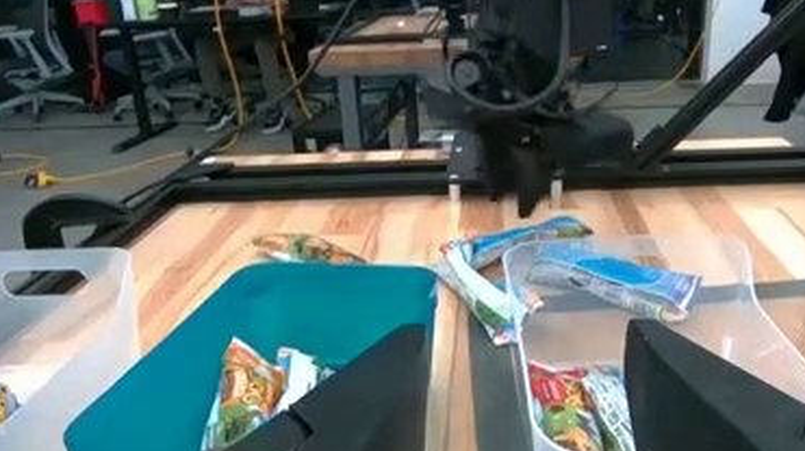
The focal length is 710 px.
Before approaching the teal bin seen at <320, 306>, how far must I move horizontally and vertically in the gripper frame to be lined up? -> left: 104 millimetres / down: 138 millimetres
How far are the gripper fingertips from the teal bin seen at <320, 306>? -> roughly 348 millimetres
